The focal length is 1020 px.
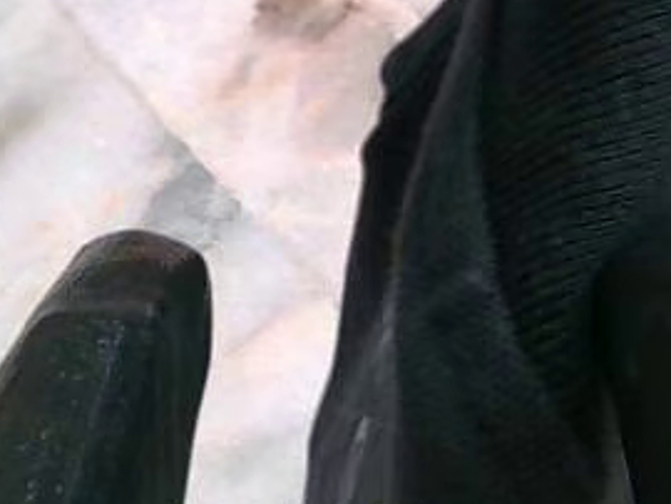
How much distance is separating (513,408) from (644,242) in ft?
0.06

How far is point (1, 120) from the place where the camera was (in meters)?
1.00

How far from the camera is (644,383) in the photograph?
0.273ft

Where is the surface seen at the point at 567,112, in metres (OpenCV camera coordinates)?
(0.021, -0.012, 0.090)

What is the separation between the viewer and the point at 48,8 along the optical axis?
1.07 m

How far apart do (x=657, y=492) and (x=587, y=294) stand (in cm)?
1.9

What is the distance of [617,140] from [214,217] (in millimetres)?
898

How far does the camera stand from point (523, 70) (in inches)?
3.63

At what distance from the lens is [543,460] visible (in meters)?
0.09

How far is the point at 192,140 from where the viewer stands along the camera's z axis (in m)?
1.01

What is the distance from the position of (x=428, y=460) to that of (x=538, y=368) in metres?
0.01

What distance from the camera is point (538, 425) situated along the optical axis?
0.297 feet

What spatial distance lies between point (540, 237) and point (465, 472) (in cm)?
2.3

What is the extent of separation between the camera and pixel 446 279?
0.302ft

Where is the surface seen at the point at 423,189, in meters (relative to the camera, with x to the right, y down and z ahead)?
(0.008, -0.006, 0.096)

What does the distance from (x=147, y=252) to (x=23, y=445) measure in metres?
0.04

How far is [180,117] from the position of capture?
1.02m

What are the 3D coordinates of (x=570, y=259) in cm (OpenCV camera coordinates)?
(2.1, 0.1, 9.0)
